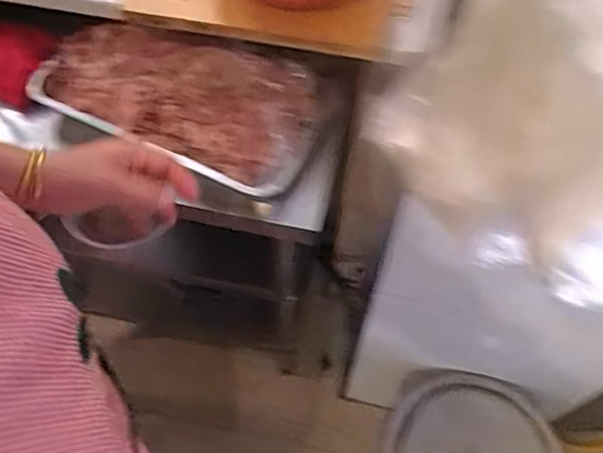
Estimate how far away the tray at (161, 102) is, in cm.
80.0
